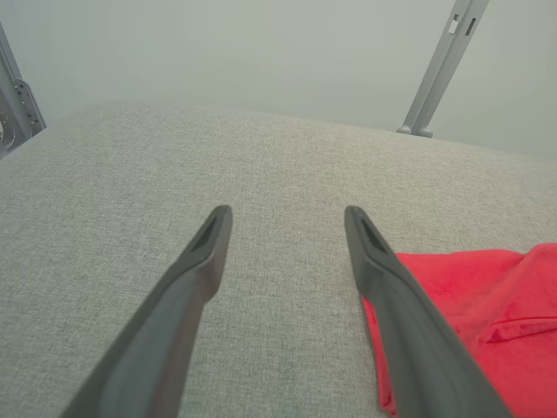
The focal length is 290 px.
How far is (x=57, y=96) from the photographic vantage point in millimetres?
689

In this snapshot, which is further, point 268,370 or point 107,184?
point 107,184

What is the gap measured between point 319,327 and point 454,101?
0.713 meters

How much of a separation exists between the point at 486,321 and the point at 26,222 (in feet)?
1.096

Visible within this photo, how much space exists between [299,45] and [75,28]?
1.604ft

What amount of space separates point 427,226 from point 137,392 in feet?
0.826

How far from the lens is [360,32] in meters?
0.569

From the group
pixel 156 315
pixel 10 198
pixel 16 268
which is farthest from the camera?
pixel 10 198

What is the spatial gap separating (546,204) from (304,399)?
0.338 metres

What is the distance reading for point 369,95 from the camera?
0.665 meters

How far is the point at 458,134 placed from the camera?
72.7 cm

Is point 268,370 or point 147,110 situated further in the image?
point 147,110

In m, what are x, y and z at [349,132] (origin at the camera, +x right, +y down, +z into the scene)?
(0.100, -0.108, 0.390)

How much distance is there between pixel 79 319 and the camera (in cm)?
16.6

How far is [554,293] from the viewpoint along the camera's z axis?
18.7 cm

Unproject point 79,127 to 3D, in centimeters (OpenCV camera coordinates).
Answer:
(-23.6, -9.7, 32.7)

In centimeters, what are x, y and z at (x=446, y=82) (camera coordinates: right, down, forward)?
(38.9, -29.3, 62.9)

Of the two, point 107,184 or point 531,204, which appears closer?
point 107,184

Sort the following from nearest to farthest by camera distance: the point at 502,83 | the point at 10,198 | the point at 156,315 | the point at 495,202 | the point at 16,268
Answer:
1. the point at 156,315
2. the point at 16,268
3. the point at 10,198
4. the point at 495,202
5. the point at 502,83

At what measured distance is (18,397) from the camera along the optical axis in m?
0.137

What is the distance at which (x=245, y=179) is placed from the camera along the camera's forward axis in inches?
10.63

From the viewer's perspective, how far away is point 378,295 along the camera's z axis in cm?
8.0

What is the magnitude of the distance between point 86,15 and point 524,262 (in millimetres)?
826
